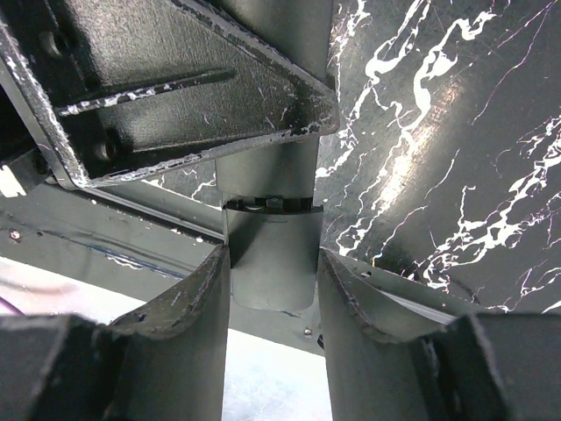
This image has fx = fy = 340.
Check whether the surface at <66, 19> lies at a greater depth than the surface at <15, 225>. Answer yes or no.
no

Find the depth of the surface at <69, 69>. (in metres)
approx. 0.096 meters

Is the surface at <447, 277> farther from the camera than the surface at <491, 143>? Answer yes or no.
yes

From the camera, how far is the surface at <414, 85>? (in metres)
approx. 0.276 meters

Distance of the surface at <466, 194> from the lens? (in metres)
approx. 0.325 meters

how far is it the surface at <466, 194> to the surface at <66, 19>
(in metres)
approx. 0.332 meters

